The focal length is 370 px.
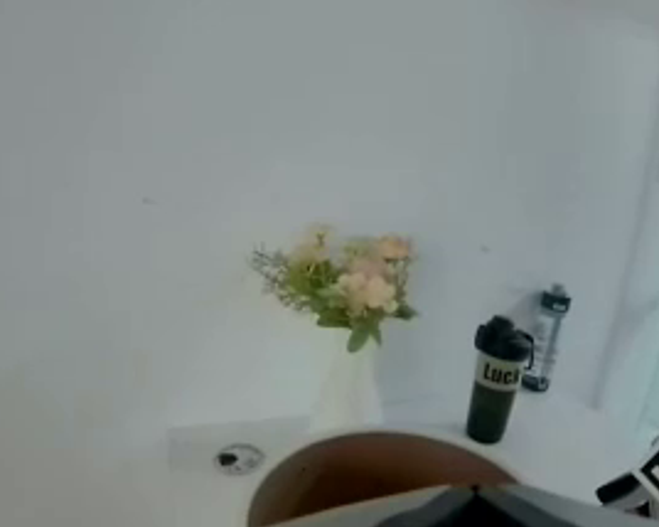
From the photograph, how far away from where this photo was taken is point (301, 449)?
235 millimetres

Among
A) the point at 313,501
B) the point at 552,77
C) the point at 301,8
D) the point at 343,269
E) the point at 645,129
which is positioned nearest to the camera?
the point at 313,501

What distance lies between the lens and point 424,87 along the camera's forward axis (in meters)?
0.579

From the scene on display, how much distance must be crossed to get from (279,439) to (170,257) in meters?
0.295

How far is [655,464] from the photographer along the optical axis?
200 millimetres

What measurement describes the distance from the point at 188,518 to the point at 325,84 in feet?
1.883

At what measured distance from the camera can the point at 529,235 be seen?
704 millimetres

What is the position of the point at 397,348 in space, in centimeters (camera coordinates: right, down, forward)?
(11.5, 15.1, 64.6)

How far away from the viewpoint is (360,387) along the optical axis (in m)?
0.453

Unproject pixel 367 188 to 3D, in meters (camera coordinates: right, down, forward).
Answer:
(0.055, -0.117, 0.582)

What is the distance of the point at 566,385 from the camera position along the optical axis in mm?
845

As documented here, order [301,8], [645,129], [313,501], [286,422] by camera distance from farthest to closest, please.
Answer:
1. [645,129]
2. [286,422]
3. [301,8]
4. [313,501]

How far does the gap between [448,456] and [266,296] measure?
1.228ft

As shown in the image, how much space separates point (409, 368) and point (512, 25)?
69.1 centimetres

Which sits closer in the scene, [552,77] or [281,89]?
[281,89]

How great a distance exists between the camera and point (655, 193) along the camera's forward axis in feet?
2.783

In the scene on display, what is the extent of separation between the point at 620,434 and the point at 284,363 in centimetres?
65.4

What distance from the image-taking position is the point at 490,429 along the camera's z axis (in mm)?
523

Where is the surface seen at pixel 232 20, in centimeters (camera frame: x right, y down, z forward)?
(-14.6, -31.8, 48.3)

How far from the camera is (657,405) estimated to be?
98.4 cm

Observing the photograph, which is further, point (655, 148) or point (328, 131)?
point (655, 148)

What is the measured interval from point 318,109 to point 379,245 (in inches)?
8.99

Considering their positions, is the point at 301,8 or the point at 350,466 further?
the point at 301,8
